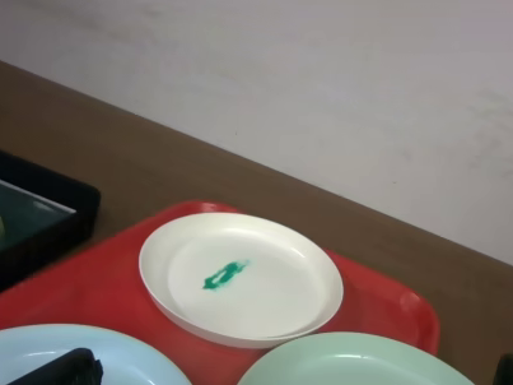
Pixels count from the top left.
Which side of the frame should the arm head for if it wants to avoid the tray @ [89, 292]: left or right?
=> right
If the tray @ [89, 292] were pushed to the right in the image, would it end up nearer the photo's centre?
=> yes
